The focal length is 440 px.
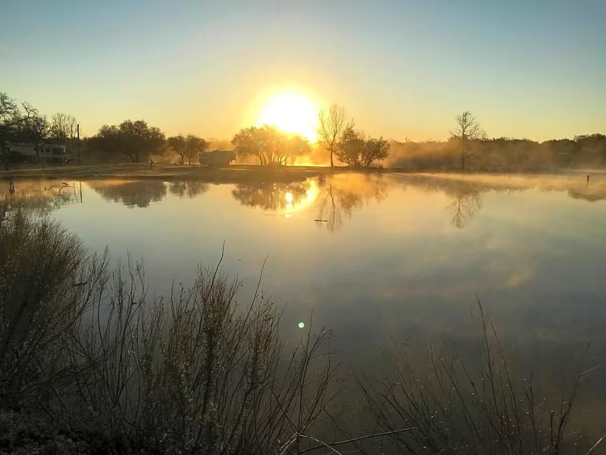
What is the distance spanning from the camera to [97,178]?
39.5m

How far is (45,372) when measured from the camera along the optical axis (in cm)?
497

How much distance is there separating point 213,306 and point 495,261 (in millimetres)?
9534

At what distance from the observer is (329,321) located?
7602mm

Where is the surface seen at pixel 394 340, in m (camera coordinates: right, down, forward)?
(1.39, 1.72, 6.75)

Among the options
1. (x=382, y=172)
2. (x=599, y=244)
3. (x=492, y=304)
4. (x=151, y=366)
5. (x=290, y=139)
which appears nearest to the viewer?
(x=151, y=366)

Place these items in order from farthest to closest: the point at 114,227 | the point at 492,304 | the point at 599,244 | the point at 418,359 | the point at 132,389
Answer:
the point at 114,227
the point at 599,244
the point at 492,304
the point at 418,359
the point at 132,389

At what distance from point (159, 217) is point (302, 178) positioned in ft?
82.4

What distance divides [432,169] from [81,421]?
60.8 meters

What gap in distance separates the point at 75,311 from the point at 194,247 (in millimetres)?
7100

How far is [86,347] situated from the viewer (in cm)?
538

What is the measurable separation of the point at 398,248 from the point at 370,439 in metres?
9.12

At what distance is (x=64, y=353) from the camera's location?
5.40 m

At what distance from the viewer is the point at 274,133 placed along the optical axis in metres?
63.1

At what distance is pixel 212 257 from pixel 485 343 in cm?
728

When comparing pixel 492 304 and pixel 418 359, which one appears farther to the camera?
pixel 492 304

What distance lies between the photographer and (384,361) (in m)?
6.09

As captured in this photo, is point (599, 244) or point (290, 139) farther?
point (290, 139)

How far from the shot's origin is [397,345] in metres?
6.57

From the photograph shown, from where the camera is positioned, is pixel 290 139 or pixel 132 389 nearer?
pixel 132 389

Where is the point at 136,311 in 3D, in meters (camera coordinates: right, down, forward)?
(-2.68, 1.35, 7.16)

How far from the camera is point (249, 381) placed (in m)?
3.86

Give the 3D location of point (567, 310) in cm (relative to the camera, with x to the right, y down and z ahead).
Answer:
(478, 150, 802)
